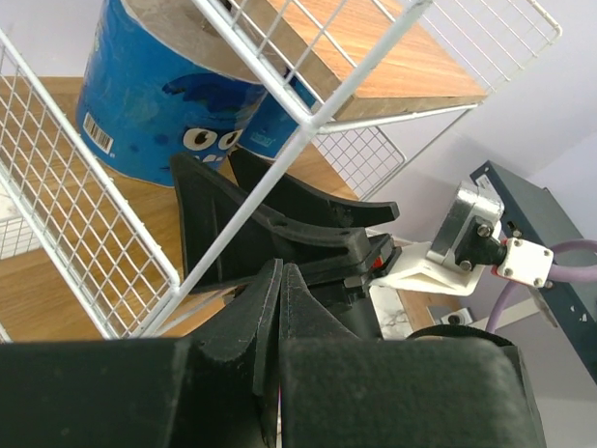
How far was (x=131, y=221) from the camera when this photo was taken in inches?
6.24

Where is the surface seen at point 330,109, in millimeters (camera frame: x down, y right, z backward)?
(-30, 8, -98)

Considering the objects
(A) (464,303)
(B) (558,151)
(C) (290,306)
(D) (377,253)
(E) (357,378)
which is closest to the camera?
(E) (357,378)

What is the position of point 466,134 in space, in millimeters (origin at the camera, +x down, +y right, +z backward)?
(-175, 328, -736)

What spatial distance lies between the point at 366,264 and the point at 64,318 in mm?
370

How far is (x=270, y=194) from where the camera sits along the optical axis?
0.264 meters

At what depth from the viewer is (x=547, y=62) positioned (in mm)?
641

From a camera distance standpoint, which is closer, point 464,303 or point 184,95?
point 184,95

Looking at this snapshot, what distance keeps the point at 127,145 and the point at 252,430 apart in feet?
0.685

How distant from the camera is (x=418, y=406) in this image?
2.9cm

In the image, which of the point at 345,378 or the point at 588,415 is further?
the point at 588,415

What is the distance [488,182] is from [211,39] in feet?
2.014

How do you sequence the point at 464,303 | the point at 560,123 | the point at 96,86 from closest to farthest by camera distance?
the point at 96,86 < the point at 560,123 < the point at 464,303

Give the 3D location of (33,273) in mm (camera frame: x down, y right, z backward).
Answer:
(54, -287, -405)

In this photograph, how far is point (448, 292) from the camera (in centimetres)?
19.7

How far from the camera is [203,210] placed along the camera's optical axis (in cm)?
20.9

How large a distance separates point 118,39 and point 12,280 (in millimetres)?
327

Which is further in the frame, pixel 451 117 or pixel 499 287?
pixel 499 287

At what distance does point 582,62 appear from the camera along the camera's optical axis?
0.658m

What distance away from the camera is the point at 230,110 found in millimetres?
220

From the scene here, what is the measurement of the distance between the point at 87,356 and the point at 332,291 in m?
0.159

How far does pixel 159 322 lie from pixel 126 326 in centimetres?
3.3

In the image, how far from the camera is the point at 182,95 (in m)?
0.200
